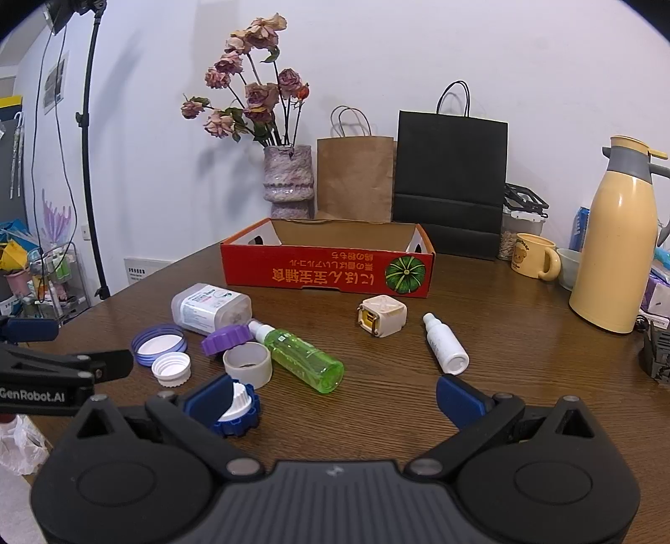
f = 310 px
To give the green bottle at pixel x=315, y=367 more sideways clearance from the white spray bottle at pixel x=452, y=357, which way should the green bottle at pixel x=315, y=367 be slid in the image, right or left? Left.
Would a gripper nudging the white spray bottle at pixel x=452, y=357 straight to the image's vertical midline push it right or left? Left.
